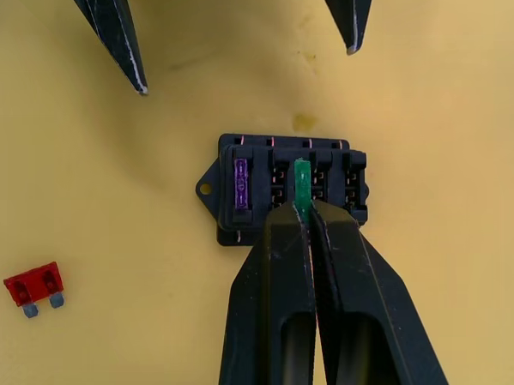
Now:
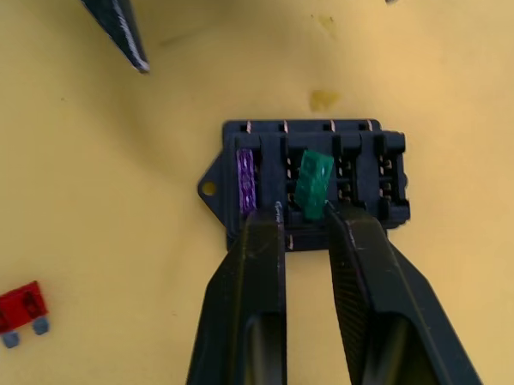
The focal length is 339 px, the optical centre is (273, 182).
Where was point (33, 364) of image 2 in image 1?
[49, 333]
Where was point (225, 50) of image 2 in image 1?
[224, 76]
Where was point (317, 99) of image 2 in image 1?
[299, 121]
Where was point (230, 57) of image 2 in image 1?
[228, 82]
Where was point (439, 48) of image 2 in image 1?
[401, 85]
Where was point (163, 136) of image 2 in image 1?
[169, 145]
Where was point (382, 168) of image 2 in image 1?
[348, 179]
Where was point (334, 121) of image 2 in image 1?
[312, 139]
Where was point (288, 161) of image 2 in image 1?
[274, 170]
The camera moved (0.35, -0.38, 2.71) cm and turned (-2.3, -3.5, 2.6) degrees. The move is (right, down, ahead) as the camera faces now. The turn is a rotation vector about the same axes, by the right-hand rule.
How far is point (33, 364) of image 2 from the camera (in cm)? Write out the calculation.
Match in image 1: (49, 333)
Lens distortion: small
With the camera's turn undone = (49, 333) rotated by (2.3, 3.5, -2.6) degrees = (87, 321)
Shift in x = 87 - 33 = 54 px
Pixels from centre = 87 - 273 = -186 px
Depth = (focal length × move right - pixels from centre × move ahead) / shift = (339 × 0.35 - (-186) × 2.71) / 54 = (118.65 - (-504.06)) / 54 = 622.71 / 54 = 11.5 cm
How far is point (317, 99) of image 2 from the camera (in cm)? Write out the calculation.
Match in image 1: (299, 121)
Lens distortion: small
With the camera's turn undone = (299, 121) rotated by (2.3, 3.5, -2.6) degrees = (317, 105)
Shift in y = 105 - 99 = 6 px, too small to triangulate
Depth ≈ 14.5 cm
